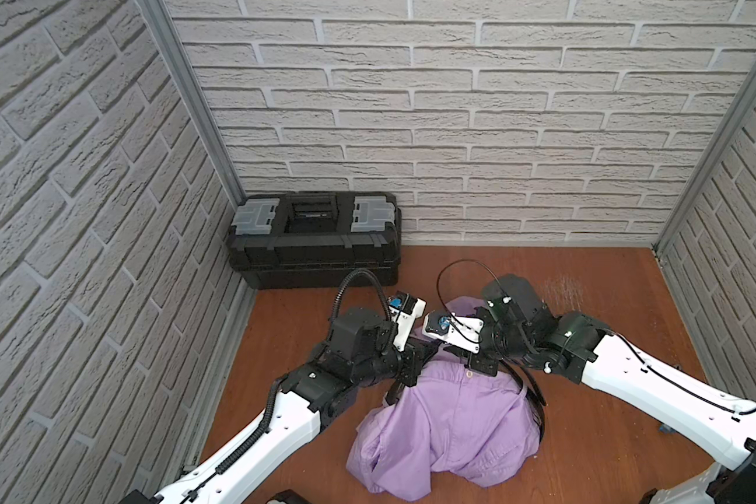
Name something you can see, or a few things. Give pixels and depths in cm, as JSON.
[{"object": "black plastic toolbox", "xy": [276, 240], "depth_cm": 99.5}]
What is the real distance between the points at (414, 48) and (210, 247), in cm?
65.4
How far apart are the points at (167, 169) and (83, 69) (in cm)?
22.8
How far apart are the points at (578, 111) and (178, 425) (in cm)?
112.5
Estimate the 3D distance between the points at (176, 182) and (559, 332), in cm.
82.5
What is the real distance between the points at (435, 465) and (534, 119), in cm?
77.8
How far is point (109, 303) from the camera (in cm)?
70.0
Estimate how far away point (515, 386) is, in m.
0.79
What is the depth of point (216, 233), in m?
1.04
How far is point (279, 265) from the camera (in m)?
1.02
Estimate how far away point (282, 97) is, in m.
0.94
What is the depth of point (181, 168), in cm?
89.9
